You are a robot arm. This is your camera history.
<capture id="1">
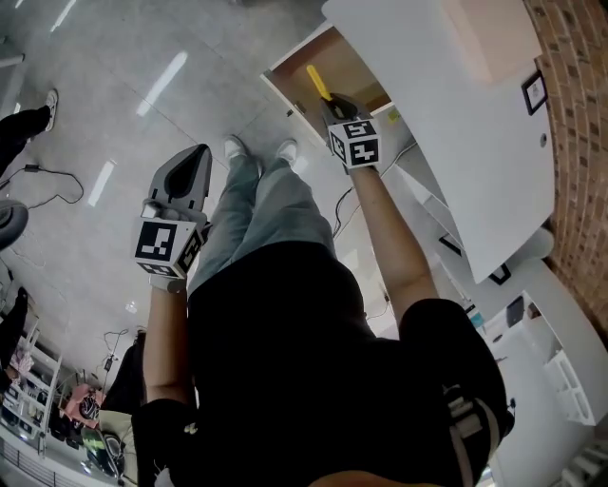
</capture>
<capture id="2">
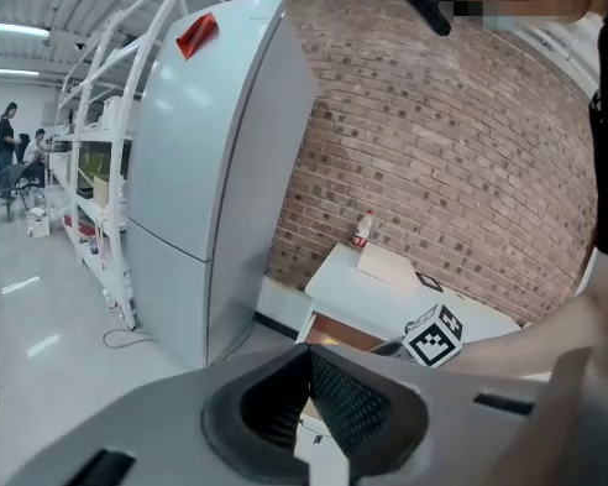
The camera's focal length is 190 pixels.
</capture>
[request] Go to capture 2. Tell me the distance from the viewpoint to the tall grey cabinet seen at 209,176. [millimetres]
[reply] The tall grey cabinet seen at 209,176 sits about 474 millimetres away.
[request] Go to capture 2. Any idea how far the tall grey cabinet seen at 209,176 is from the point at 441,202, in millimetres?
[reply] Roughly 1028 millimetres.
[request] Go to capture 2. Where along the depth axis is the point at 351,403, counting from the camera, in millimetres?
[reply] Close to 65 millimetres.
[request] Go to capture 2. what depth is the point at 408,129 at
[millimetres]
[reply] Around 798 millimetres.
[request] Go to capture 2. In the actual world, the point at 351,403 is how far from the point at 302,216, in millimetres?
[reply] I get 1015 millimetres.
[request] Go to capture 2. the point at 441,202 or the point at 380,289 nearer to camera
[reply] That's the point at 380,289.
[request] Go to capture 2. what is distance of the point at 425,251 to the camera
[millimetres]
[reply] I'd estimate 898 millimetres.
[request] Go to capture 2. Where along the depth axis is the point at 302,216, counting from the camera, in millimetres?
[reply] 1054 millimetres or so.
